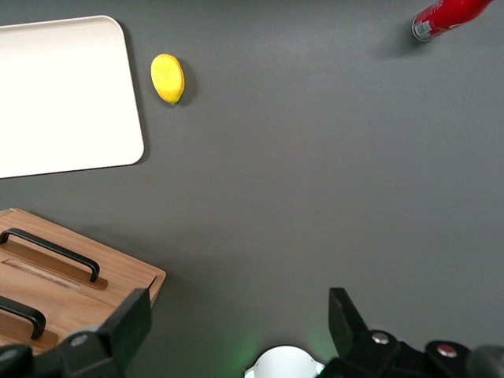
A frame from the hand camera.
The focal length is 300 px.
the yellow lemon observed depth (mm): 534
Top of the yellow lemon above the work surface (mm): 38
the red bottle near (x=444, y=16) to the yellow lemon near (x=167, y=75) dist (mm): 458
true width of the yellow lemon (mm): 57
